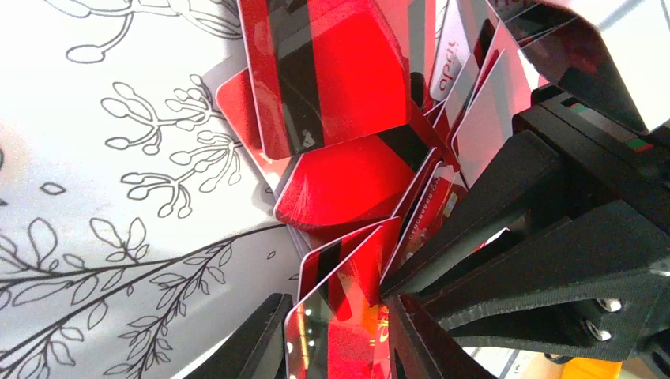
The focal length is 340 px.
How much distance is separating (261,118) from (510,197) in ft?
0.267

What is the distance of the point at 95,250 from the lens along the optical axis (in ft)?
0.218

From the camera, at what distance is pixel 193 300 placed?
3.30 inches

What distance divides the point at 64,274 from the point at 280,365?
53 millimetres

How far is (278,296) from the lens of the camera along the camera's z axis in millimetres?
89

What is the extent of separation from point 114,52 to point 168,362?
0.071m

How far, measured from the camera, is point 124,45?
0.201ft

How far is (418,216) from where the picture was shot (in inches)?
5.33

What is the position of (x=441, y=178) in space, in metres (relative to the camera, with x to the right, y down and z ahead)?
(0.043, -0.004, 0.141)

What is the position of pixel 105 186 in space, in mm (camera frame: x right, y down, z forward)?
(-44, 0, 65)

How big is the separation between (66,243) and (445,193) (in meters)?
0.128

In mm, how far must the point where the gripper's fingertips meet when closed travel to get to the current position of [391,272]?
40

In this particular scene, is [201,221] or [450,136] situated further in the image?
[450,136]

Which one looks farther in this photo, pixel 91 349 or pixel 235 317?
pixel 235 317

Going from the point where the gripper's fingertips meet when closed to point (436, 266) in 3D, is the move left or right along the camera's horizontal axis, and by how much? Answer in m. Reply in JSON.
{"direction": "right", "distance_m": 0.033}

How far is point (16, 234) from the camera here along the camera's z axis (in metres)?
0.058

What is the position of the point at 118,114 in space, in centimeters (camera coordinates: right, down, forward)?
(-4.1, -1.4, 6.3)

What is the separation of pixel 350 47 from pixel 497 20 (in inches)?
3.83

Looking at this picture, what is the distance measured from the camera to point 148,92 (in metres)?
0.066

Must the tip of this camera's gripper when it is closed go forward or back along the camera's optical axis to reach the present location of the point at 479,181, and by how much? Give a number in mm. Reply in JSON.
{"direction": "forward", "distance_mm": 23}

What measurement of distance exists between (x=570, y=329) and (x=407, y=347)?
7.8cm

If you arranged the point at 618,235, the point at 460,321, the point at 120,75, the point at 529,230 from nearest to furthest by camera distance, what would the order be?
the point at 120,75
the point at 618,235
the point at 460,321
the point at 529,230

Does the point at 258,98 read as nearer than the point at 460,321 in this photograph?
Yes

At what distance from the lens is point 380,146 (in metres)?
0.110

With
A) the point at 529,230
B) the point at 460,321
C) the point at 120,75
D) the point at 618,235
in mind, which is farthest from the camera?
the point at 529,230

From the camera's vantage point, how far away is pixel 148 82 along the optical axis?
6.5 centimetres

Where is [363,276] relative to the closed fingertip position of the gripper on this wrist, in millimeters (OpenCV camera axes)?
(7, -4, 22)
